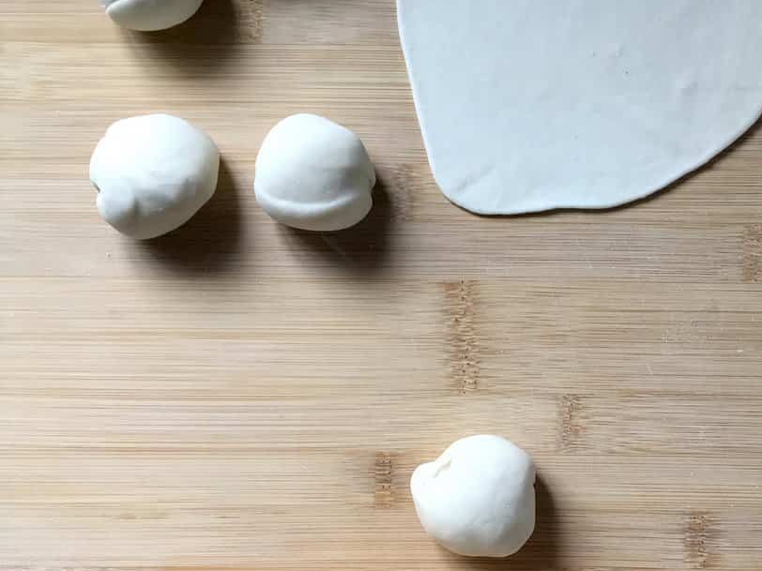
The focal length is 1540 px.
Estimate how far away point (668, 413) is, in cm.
59.9
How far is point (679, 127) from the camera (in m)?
0.60
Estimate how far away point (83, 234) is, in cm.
59.3
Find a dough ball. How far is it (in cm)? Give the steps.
Position in the image: (152, 173)
Edges: (98, 210), (209, 137)
Size in the image = √((209 − 98)² + (210 − 137)²) = 133 px
True size ≈ 5.0 cm
Distance = focal length × true size / size in the image = 1540 × 5.0 / 133 = 57.9 cm
